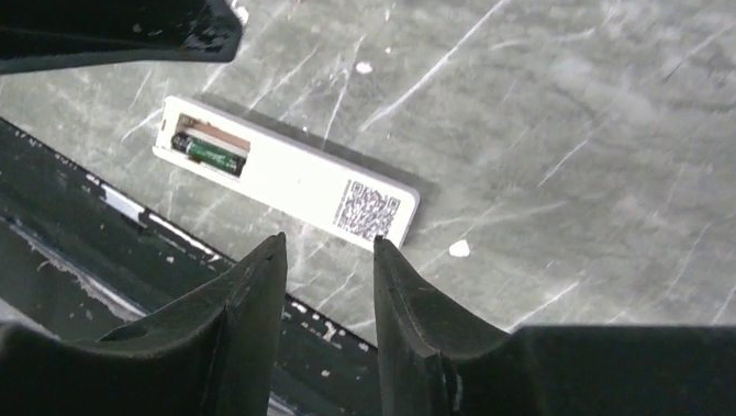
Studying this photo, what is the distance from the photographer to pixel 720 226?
0.221 meters

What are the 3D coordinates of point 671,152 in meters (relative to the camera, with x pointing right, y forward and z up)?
(0.138, 0.221, 0.026)

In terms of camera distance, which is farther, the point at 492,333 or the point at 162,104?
the point at 162,104

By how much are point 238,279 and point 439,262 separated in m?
0.164

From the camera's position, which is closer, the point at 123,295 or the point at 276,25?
the point at 276,25

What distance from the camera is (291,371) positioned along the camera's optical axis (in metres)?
0.285

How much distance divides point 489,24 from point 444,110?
0.046 meters

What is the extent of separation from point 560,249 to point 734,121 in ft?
0.302

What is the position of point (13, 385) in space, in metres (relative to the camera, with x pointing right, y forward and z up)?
(-0.025, 0.033, -0.013)

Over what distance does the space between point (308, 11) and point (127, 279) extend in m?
0.203

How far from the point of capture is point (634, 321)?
23.6 cm

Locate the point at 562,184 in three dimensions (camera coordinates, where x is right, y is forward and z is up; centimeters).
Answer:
(9.4, 23.4, 1.1)

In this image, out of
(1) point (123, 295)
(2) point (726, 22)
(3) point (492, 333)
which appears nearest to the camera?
(3) point (492, 333)

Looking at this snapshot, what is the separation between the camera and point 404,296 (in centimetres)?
9.6

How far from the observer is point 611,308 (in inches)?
9.37

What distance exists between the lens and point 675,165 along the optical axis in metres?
0.221

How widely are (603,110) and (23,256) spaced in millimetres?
368

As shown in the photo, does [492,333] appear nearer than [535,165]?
Yes

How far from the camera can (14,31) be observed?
0.095 metres

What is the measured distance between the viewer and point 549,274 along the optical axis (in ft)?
0.794

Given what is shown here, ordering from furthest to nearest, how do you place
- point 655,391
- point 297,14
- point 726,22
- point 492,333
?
point 297,14 → point 726,22 → point 492,333 → point 655,391

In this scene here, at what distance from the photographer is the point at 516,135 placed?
0.235 m

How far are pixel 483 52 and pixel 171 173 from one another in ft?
0.630
